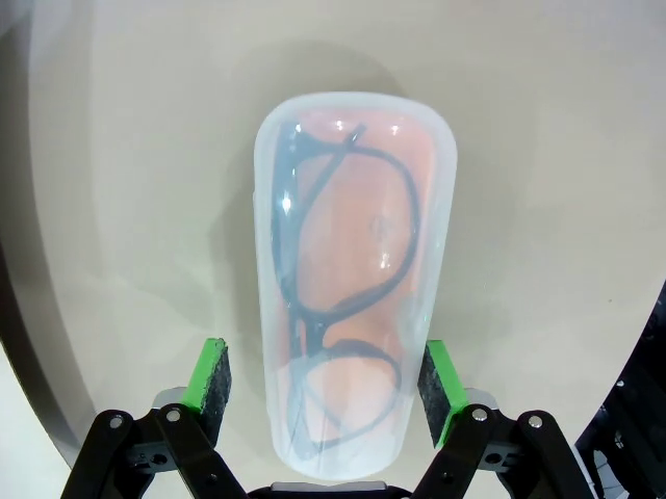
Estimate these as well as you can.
1. what is distance between pixel (312, 40) and the pinkish case at (354, 228)
A: 14.1 cm B: 6.6 cm
B: 6.6 cm
2. Camera distance of the pinkish case at (354, 228)?
A: 11.4 cm B: 17.5 cm C: 7.4 cm
A: 11.4 cm
3. Of pixel (596, 57) and pixel (44, 460), which is a longer way from the camera?
A: pixel (596, 57) B: pixel (44, 460)
B: pixel (44, 460)
4. Say which is more distant from the camera: pixel (545, 480) or pixel (312, 40).
A: pixel (312, 40) B: pixel (545, 480)
A: pixel (312, 40)
5. Depth reading at pixel (540, 429)?
A: 12.4 cm B: 8.4 cm
B: 8.4 cm
6. At what distance from the camera does pixel (274, 265) appear?
A: 7.2 cm B: 12.0 cm C: 19.8 cm
B: 12.0 cm
7. How far are pixel (596, 57) and pixel (545, 480) from each other?
A: 4.6 cm B: 15.0 cm C: 8.3 cm
B: 15.0 cm
